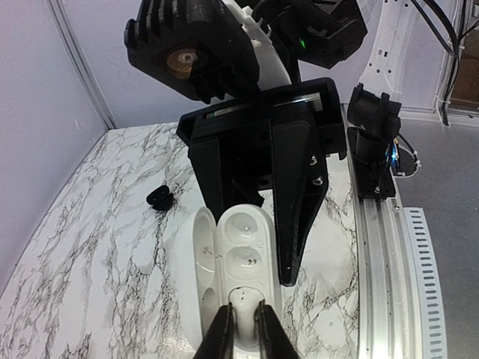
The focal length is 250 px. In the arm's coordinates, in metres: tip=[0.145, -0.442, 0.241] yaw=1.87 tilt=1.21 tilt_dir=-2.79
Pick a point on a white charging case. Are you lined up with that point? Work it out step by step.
White charging case: at (232, 258)
Spot straight below the gripper: (246, 315)
Offset right in the image ≈ -0.005 m
Offset up in the image ≈ 0.025 m
Image right, in the arm's axes = (cos(yaw), sin(yaw)) = (cos(1.87), sin(1.87)) = (-0.295, 0.956)
Image up, in the arm's axes = (-sin(yaw), cos(yaw)) = (-0.956, -0.295)
Move = offset right * image right + offset up * image up = -0.005 * (-0.295, 0.956) + 0.025 * (-0.956, -0.295) = (-0.022, -0.012) m
Target = tip + move = (0.145, -0.442) + (-0.022, -0.012) = (0.123, -0.454) m
Length of the move = sqrt((-0.022)^2 + (-0.012)^2) = 0.025 m
Lined up (within 0.02 m)? 0.025 >= 0.02, so no
